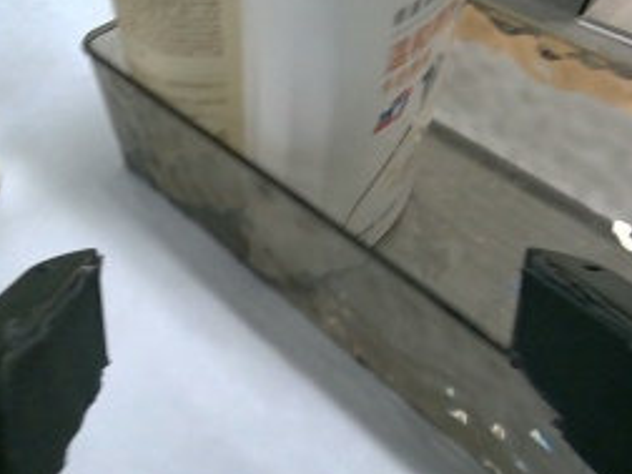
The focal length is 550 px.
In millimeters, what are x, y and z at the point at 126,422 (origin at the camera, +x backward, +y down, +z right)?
(-210, 74, -76)

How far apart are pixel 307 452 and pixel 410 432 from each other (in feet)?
0.14

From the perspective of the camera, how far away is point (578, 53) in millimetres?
254

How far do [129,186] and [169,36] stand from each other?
0.362ft

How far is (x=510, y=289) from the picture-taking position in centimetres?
26.1

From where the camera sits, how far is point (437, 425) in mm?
215

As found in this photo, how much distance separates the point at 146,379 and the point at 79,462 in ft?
0.13

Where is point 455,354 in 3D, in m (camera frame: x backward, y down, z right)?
(-0.174, 0.037, 0.043)

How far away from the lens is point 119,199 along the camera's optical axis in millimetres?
277

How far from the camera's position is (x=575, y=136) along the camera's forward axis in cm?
27.6

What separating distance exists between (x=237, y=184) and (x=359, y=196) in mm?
48

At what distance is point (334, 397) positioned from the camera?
223 mm

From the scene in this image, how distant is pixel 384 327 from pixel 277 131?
0.255 ft

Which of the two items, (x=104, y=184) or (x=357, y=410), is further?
(x=104, y=184)

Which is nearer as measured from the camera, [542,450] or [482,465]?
[542,450]

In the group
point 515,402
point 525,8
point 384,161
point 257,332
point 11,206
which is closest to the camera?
point 515,402

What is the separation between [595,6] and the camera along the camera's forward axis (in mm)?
1600

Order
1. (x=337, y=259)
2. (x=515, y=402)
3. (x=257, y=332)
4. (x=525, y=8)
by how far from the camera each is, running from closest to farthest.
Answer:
(x=515, y=402) < (x=337, y=259) < (x=257, y=332) < (x=525, y=8)

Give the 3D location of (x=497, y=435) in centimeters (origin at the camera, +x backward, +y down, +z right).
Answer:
(-18.6, 6.6, 6.0)

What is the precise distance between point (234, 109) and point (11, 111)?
0.584 ft

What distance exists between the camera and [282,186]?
7.40 inches

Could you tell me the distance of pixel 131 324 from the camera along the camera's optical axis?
0.23 m

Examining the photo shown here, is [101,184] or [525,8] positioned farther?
[525,8]
